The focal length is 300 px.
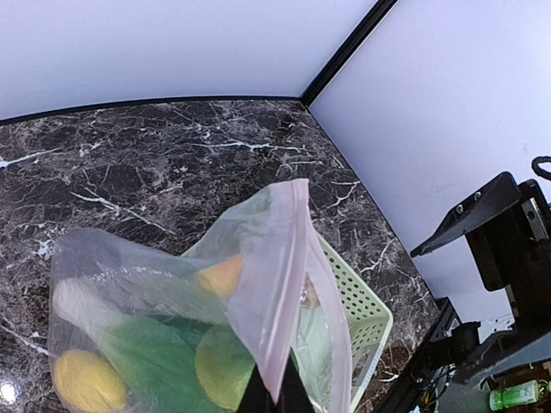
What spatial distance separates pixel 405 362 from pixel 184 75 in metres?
0.74

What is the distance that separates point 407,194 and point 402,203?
2.9 centimetres

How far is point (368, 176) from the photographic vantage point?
81.0cm

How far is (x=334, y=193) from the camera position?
0.67 m

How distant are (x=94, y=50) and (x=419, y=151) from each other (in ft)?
2.46

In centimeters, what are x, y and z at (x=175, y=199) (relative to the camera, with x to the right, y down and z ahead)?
(-14.6, -1.3, 44.9)

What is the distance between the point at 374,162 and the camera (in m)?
0.79

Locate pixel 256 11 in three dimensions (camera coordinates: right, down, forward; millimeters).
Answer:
(-23, -392, 502)

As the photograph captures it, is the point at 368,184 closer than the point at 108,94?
No

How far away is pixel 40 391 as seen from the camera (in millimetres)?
218

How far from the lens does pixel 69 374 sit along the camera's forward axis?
208 mm

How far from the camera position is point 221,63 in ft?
1.91

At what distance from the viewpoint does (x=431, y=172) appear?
2.204 feet

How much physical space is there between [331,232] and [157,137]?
0.38m

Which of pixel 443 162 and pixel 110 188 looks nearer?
pixel 110 188

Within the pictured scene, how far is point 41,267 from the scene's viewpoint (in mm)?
292

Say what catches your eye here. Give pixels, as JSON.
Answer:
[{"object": "pinkish zipper", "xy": [287, 283]}]

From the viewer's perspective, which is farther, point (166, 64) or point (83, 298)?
point (166, 64)
